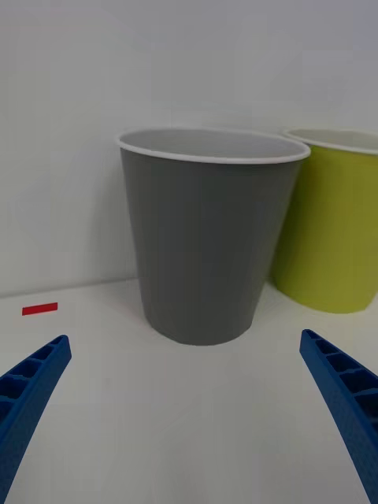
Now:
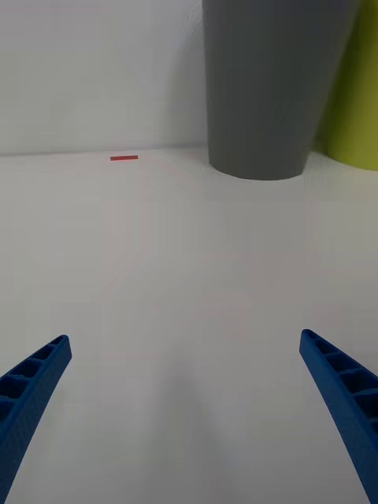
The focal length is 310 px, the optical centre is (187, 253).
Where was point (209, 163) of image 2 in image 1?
[143, 315]
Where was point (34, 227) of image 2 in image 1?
out of view
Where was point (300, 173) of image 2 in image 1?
[250, 326]
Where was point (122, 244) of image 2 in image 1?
out of view
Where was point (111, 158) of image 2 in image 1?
[23, 310]
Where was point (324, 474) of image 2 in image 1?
out of view
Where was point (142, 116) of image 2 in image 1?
[63, 255]
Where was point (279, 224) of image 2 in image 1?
[228, 452]
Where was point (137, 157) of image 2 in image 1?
[56, 306]
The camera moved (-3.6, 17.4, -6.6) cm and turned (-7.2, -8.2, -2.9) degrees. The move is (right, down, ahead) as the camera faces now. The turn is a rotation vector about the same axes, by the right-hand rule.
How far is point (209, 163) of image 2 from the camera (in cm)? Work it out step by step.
In image 1: (143, 315)
Lens distortion: small
Without the rotation = (143, 315) rotated by (7.2, 8.2, 2.9) degrees = (186, 274)
Parallax in y = 274 - 163 = 111 px
Pixels from centre = 274 - 253 = 21 px
Depth = (focal length * move down - pixels from centre * move ahead) / parallax = (310 * 17.4 - 21 * (-6.6)) / 111 = (5394 - (-138.6)) / 111 = 5532.6 / 111 = 49.8 cm
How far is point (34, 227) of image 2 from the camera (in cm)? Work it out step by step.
In image 1: out of view, so can't triangulate
Depth by eye: about 33.8 cm
